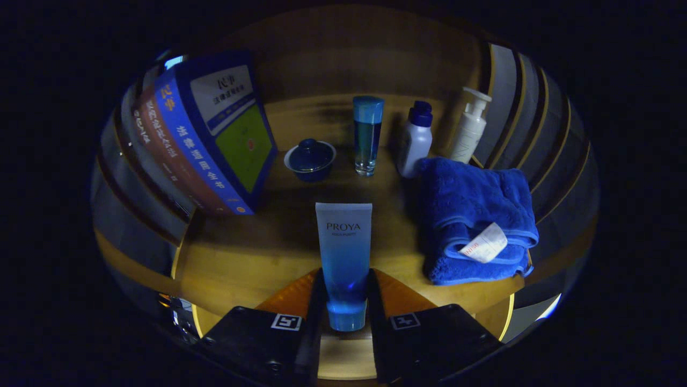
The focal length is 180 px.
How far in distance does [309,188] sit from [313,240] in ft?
0.33

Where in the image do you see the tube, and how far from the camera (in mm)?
(344,258), 110 mm

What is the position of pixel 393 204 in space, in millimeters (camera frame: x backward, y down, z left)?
(-245, 6, -65)

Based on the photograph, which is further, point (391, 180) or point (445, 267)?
point (391, 180)

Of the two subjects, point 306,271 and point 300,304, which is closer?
point 300,304

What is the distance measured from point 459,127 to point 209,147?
0.34 meters

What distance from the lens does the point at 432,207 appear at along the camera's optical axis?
159mm

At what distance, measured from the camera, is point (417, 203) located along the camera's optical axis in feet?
0.80

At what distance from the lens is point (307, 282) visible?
11.3 cm

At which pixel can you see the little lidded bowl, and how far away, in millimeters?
(310,158), 239 millimeters

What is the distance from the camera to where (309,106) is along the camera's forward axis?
0.26 m

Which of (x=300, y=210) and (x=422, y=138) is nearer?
(x=422, y=138)

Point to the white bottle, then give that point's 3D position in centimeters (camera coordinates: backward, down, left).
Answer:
[414, 145], at (-21.4, -8.5, -9.0)

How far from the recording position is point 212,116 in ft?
0.41

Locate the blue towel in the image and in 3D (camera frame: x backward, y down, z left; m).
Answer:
[472, 214], at (-0.140, 0.016, -0.123)

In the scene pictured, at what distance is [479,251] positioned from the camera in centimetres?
11.8

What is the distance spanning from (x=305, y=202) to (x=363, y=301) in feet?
0.58

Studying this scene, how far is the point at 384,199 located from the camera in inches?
9.89

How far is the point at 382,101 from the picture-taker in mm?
171

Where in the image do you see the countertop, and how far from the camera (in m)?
(251,258), 0.194 m

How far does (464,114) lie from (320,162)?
23.9 cm

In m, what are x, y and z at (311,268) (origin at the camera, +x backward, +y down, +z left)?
(-0.188, 0.090, 0.042)

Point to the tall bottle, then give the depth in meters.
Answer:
[368, 137], 0.214 meters
